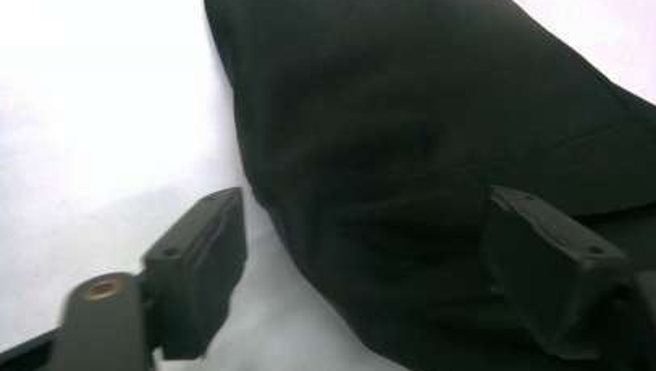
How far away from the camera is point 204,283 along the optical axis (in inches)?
2.80

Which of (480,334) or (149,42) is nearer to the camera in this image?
(480,334)

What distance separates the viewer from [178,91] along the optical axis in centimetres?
14.7

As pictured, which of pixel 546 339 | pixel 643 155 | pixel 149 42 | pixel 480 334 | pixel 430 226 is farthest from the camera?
pixel 643 155

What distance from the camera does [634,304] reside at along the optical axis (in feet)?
0.199

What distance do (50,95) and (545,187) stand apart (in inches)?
8.40

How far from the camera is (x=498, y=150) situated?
0.165m

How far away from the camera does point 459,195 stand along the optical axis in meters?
0.141

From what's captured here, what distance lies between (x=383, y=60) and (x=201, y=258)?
141 mm

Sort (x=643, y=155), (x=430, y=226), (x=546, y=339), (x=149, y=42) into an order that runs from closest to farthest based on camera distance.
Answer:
1. (x=546, y=339)
2. (x=430, y=226)
3. (x=149, y=42)
4. (x=643, y=155)

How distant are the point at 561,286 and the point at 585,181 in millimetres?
124

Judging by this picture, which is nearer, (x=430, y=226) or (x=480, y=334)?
(x=480, y=334)

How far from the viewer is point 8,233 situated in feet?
0.372

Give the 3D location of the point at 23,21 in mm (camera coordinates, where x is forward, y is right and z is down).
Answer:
(147, -127, -69)

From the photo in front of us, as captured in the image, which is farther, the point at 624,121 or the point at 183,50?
the point at 624,121

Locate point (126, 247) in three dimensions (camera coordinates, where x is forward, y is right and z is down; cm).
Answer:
(11.8, -6.8, 2.1)

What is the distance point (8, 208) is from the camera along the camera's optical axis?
11.6cm

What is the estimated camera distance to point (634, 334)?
60 mm

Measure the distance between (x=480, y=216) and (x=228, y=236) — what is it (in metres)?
0.096

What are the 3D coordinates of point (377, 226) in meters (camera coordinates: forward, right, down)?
(0.125, 0.017, 0.015)

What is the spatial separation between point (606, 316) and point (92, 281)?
97 mm

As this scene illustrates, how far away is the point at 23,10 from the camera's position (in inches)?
5.86

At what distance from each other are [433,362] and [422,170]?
0.250 feet
